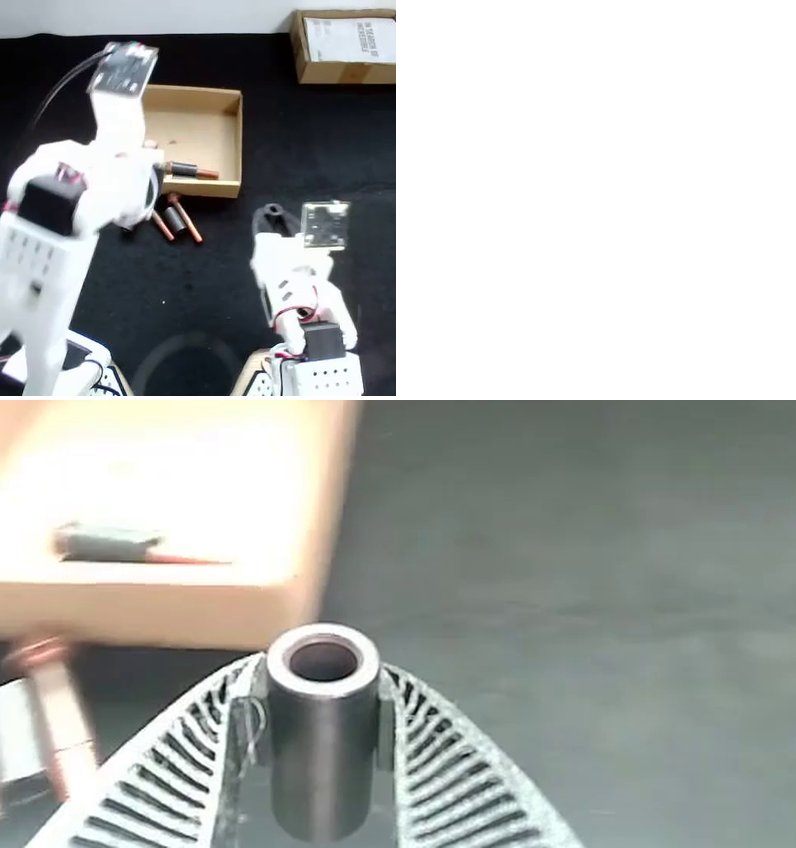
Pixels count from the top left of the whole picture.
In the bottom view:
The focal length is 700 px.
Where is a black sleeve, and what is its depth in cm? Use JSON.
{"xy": [320, 726], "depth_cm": 11.3}
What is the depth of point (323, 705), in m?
0.111
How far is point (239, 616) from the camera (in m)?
0.223
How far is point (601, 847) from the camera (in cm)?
19.4
